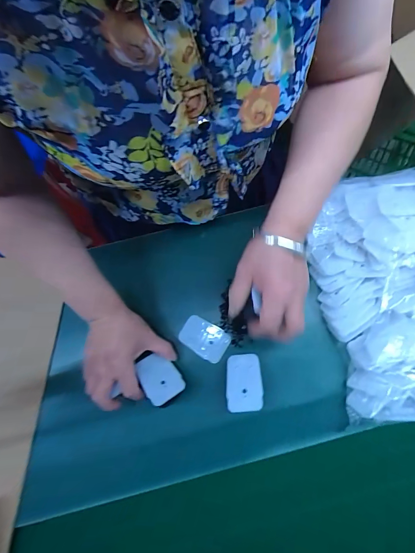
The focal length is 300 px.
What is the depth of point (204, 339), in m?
0.441
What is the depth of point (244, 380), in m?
0.393
